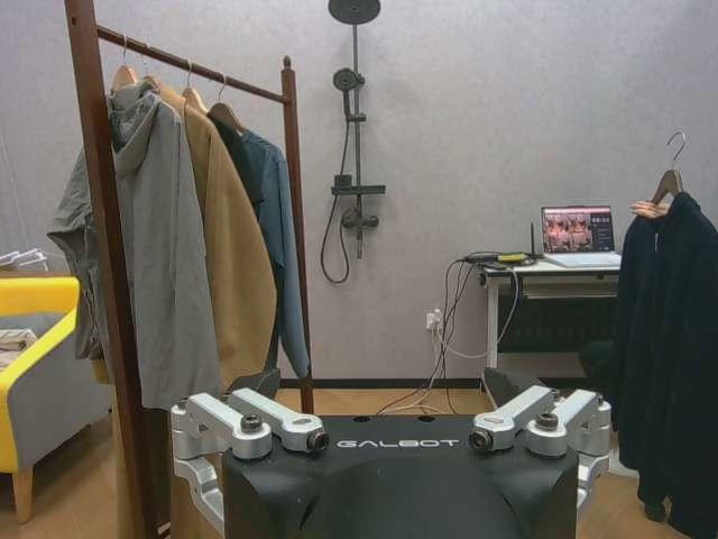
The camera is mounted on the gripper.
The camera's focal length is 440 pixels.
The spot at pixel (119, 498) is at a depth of 1.10 meters.
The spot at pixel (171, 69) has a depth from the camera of 2.26 meters.
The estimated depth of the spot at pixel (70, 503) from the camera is 1.56 meters.
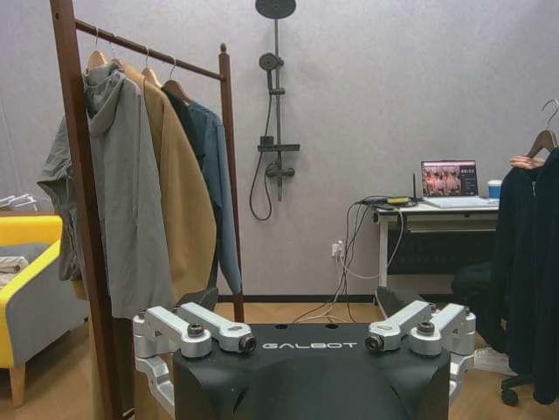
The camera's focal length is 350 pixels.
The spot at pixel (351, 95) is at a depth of 2.24 meters.
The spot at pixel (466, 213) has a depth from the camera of 1.81 meters.
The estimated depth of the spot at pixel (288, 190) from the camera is 2.36 meters.
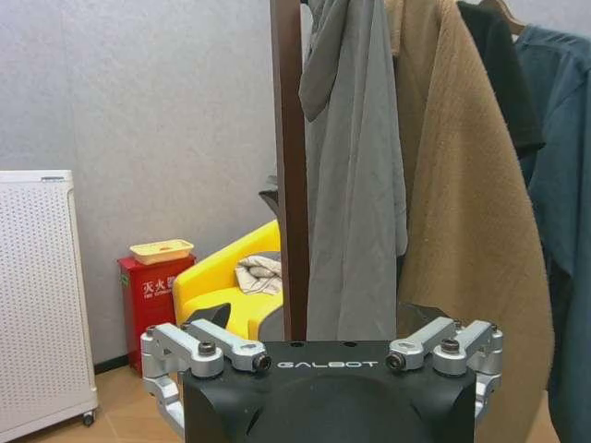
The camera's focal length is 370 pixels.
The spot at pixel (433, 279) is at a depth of 0.38 meters.
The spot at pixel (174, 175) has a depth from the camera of 2.02 meters.
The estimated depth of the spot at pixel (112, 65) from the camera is 1.77 meters.
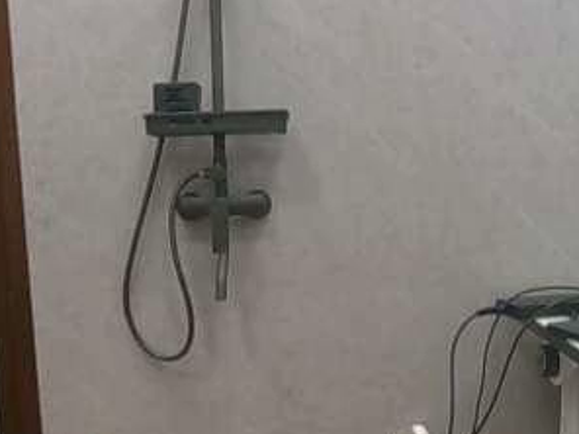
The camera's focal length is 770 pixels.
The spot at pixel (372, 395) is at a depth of 1.63 meters.
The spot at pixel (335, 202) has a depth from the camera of 1.60 meters.
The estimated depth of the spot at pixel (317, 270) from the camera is 1.61 meters.
